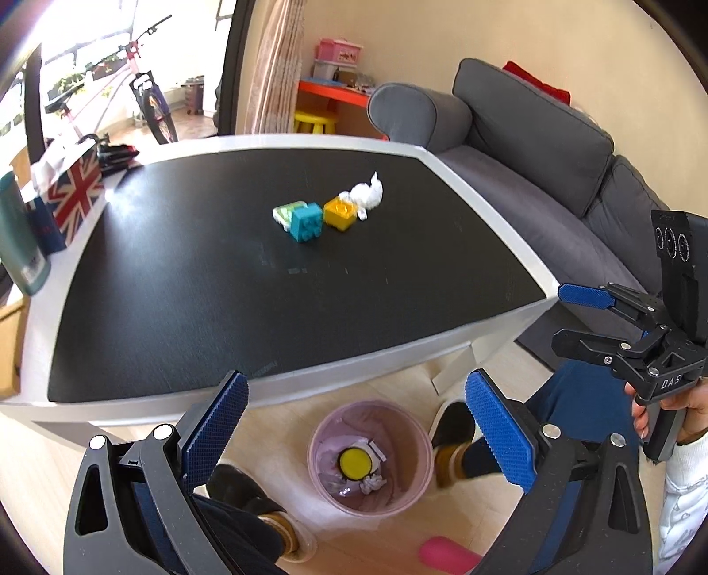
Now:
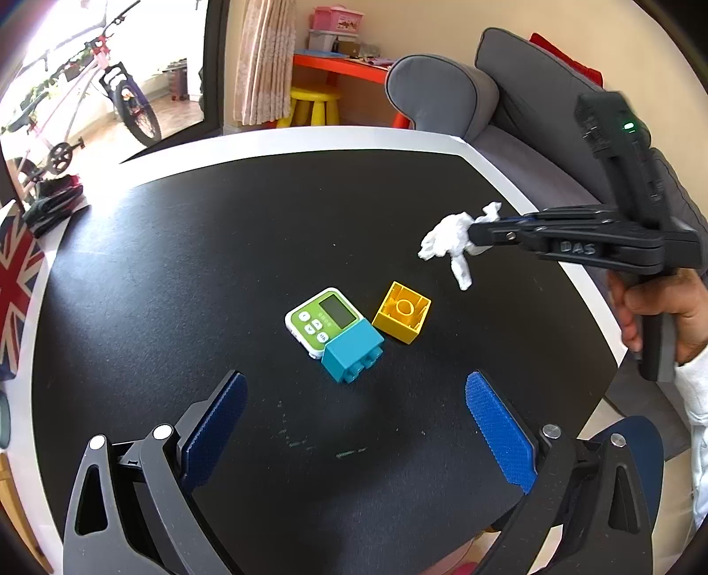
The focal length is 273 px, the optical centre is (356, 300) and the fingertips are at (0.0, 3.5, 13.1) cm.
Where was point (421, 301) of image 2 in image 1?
[353, 206]
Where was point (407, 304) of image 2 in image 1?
[343, 206]
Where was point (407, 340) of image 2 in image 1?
[342, 227]
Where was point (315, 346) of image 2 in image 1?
[287, 220]
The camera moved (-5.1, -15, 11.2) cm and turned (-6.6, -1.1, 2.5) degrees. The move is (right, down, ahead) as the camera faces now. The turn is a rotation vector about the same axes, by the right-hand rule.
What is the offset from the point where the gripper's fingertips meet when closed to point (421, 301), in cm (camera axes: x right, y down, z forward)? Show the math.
Same point in image 1: (353, 206)
Lens distortion: small
Corrected for the turn = (353, 206) rotated by (6.6, 1.1, -2.5) degrees = (353, 169)
Disparity in y = 169 − 301 = -132 px
Pixels from centre = 169 − 300 = -131 px
Depth = (focal length × move down − pixels from centre × move ahead) ÷ disparity = (273 × (-15) − (-131) × 11.2) ÷ (-132) = (-4095 − (-1467.2)) ÷ (-132) = -2627.8 ÷ (-132) = 19.9 cm
Right of the camera = (x − centre x) × depth ÷ focal length = (421 − 356) × 19.9 ÷ 273 = 4.7 cm
Down from the camera = (y − centre y) × depth ÷ focal length = (301 − 300) × 19.9 ÷ 273 = 0.1 cm
Offset = (right, down, depth) − fingertips = (4.7, 0.1, 19.9) − (0.0, 3.5, 13.1) = (4.7, -3.4, 6.8) cm
Between the fingers? no
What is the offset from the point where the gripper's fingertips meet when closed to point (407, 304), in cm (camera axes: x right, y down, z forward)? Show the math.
Same point in image 1: (343, 206)
Lens distortion: small
Corrected for the turn = (343, 206) rotated by (6.6, 1.1, -2.5) degrees = (343, 170)
Disparity in y = 170 − 304 = -134 px
Pixels from centre = 170 − 300 = -130 px
Depth = (focal length × move down − pixels from centre × move ahead) ÷ disparity = (273 × (-15) − (-130) × 11.2) ÷ (-134) = (-4095 − (-1456)) ÷ (-134) = -2639 ÷ (-134) = 19.7 cm
Right of the camera = (x − centre x) × depth ÷ focal length = (407 − 356) × 19.7 ÷ 273 = 3.7 cm
Down from the camera = (y − centre y) × depth ÷ focal length = (304 − 300) × 19.7 ÷ 273 = 0.3 cm
Offset = (right, down, depth) − fingertips = (3.7, 0.3, 19.7) − (0.0, 3.5, 13.1) = (3.7, -3.2, 6.6) cm
Between the fingers? no
